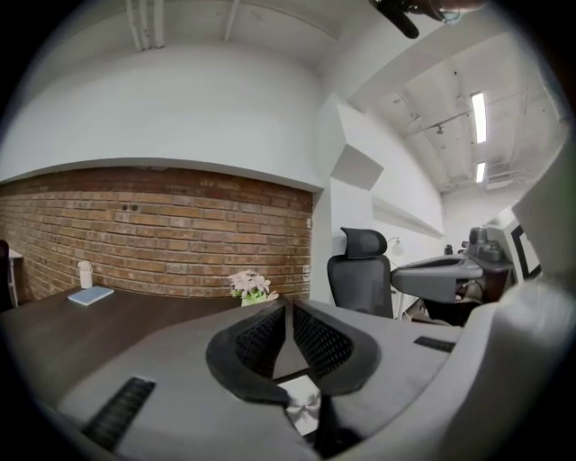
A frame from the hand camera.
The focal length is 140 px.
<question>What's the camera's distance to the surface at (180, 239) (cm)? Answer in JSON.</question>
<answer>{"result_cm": 58.7}</answer>
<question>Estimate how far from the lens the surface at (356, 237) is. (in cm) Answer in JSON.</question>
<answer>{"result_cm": 64.9}</answer>
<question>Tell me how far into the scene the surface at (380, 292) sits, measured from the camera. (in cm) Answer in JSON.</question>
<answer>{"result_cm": 63.8}</answer>
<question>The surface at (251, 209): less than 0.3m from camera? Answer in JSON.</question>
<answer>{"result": false}</answer>
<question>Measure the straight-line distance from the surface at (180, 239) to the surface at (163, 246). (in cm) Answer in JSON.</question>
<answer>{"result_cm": 10.1}</answer>
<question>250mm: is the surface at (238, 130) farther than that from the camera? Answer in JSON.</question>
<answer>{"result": true}</answer>
